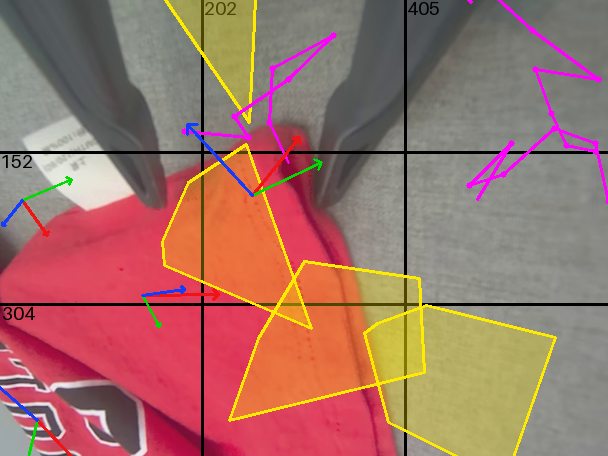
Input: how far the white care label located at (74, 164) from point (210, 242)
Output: 5.1 cm.
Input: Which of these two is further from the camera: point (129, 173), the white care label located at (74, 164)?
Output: The white care label located at (74, 164).
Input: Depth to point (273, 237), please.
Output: 10.4 cm.
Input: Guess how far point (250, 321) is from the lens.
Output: 12.2 cm.
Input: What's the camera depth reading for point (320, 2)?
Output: 7.9 cm.
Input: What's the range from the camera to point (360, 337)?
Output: 11.2 cm.
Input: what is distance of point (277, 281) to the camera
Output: 11.3 cm.
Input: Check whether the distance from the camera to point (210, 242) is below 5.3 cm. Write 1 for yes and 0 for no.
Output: 0
